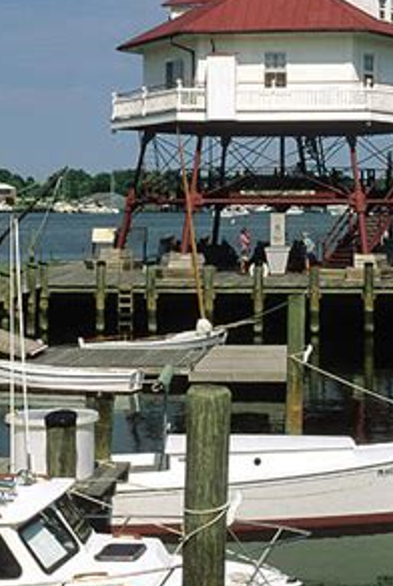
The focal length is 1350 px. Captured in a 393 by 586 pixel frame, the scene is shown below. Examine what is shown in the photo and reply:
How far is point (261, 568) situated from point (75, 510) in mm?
2349

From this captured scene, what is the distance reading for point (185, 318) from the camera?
50.0 metres

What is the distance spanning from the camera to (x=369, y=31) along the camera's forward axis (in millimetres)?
52016

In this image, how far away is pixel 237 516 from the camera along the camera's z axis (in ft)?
71.9

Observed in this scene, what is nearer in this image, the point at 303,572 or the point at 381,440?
the point at 303,572

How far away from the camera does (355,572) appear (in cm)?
2126

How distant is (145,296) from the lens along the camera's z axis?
48608 mm

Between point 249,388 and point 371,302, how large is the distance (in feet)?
32.7

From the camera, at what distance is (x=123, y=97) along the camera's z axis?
183ft

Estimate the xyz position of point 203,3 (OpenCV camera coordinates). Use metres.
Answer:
(0.30, -12.65, 58.14)

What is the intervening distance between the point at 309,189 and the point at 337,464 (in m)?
30.8

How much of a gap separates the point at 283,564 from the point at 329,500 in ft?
4.80

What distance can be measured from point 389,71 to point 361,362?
1578 cm

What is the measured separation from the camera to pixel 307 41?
2062 inches

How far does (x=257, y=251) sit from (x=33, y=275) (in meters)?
10.2

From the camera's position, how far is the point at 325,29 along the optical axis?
5196 cm

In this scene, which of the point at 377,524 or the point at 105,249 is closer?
the point at 377,524

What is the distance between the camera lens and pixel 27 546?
15.4 m

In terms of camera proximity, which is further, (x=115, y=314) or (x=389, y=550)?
(x=115, y=314)

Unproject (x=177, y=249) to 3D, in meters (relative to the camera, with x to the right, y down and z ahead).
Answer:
(-0.77, -1.75, 54.66)

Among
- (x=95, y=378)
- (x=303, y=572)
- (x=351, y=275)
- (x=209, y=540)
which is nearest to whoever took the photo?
(x=209, y=540)

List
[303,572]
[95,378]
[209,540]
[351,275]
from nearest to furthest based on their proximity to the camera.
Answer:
[209,540] < [303,572] < [95,378] < [351,275]

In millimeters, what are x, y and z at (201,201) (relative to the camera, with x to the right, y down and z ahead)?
(194, -3526, 52138)
